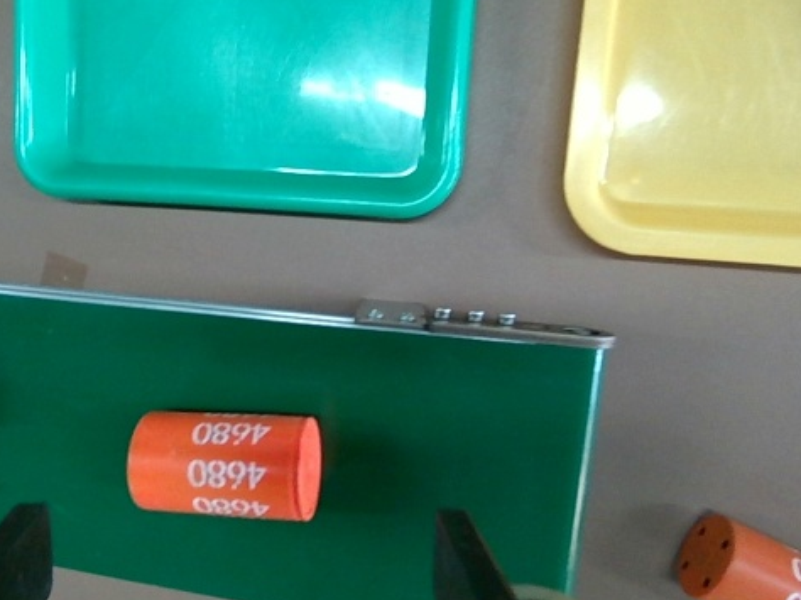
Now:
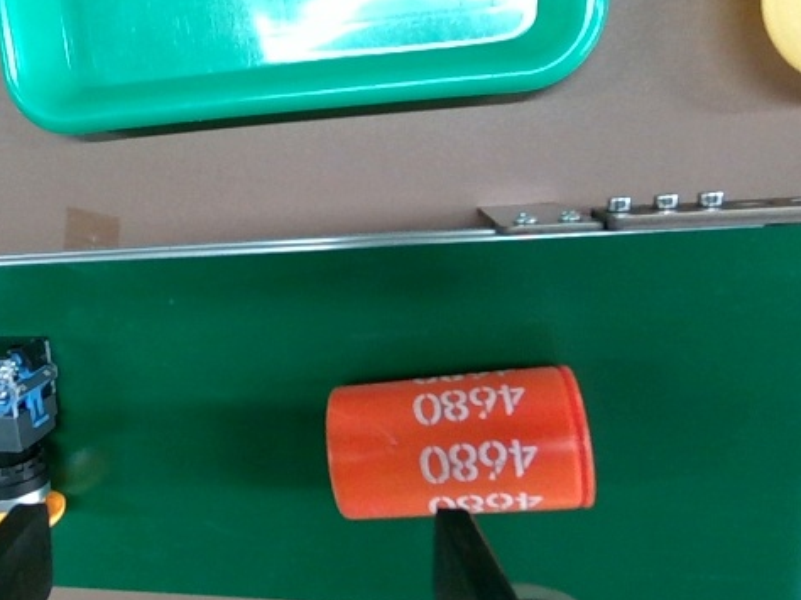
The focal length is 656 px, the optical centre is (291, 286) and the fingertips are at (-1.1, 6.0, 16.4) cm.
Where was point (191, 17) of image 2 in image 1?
[165, 123]
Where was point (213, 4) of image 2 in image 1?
[182, 115]
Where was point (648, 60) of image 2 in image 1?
[498, 206]
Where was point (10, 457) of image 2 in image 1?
out of view
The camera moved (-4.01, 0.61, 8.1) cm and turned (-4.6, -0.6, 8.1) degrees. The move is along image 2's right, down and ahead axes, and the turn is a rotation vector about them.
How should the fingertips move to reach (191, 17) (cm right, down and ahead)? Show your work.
Match in image 1: (165, 123)
Lens distortion: small
With the camera's turn undone = (165, 123) rotated by (4.6, 0.6, -8.1) degrees = (143, 86)
Disparity in y = 86 − 17 = 69 px
Pixels from centre = 86 − 286 = -200 px
Depth = (focal length × move down − pixels from centre × move ahead) ÷ disparity = (656 × 0.61 − (-200) × 8.1) ÷ 69 = (400.16 − (-1620)) ÷ 69 = 2020.16 ÷ 69 = 29.3 cm
Right of the camera = (x − centre x) × depth ÷ focal length = (191 − 291) × 29.3 ÷ 656 = -4.5 cm
Down from the camera = (y − centre y) × depth ÷ focal length = (17 − 286) × 29.3 ÷ 656 = -12.0 cm
Offset = (right, down, depth) − fingertips = (-4.5, -12.0, 29.3) − (-1.1, 6.0, 16.4) = (-3.4, -18.0, 12.9) cm
Would the fingertips close on that exact spot? no
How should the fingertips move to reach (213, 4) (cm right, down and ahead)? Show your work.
Match in image 1: (182, 115)
Lens distortion: small
With the camera's turn undone = (182, 115) rotated by (4.6, 0.6, -8.1) degrees = (159, 75)
Disparity in y = 75 − 4 = 71 px
Pixels from centre = 75 − 286 = -211 px
Depth = (focal length × move down − pixels from centre × move ahead) ÷ disparity = (656 × 0.61 − (-211) × 8.1) ÷ 71 = (400.16 − (-1709.1)) ÷ 71 = 2109.26 ÷ 71 = 29.7 cm
Right of the camera = (x − centre x) × depth ÷ focal length = (213 − 291) × 29.7 ÷ 656 = -3.5 cm
Down from the camera = (y − centre y) × depth ÷ focal length = (4 − 286) × 29.7 ÷ 656 = -12.8 cm
Offset = (right, down, depth) − fingertips = (-3.5, -12.8, 29.7) − (-1.1, 6.0, 16.4) = (-2.4, -18.8, 13.3) cm
Would the fingertips close on that exact spot? no
